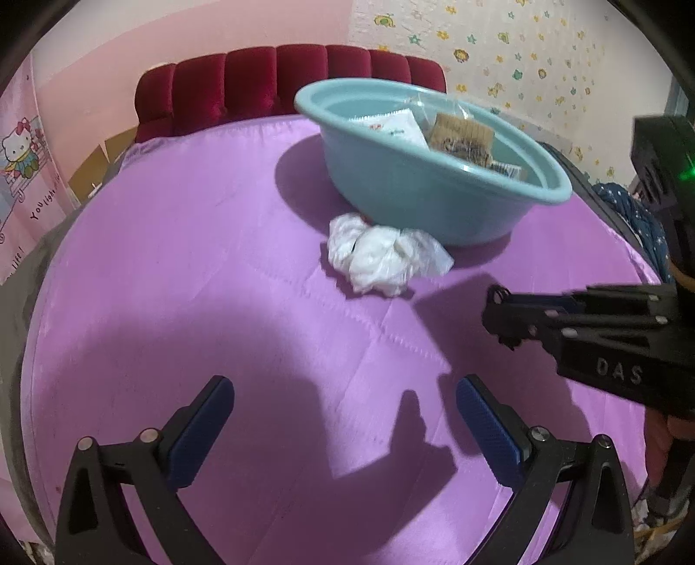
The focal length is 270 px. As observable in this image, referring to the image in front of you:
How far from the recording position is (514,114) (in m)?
1.09

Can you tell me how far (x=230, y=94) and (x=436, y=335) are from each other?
980 millimetres

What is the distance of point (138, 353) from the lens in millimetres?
135

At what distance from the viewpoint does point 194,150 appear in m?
0.27

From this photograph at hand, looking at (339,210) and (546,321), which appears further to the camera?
(339,210)

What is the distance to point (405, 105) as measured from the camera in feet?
0.79

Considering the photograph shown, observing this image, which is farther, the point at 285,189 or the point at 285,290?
the point at 285,189

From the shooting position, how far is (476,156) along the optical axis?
21.1 cm

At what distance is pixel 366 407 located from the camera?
141 mm

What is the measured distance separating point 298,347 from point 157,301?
0.11 meters

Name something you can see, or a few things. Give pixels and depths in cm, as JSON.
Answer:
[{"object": "teal basin", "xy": [435, 209], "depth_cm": 16.3}, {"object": "white crumpled bag", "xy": [382, 254], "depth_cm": 16.0}]

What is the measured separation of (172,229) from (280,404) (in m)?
0.18

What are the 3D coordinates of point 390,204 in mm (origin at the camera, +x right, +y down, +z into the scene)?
(34, -69, 179)

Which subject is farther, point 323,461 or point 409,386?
point 409,386

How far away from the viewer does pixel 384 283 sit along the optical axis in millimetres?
164

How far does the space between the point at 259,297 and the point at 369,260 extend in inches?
2.96

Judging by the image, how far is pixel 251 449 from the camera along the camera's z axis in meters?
0.12

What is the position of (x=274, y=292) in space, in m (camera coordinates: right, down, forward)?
(-0.046, -0.005, 0.174)
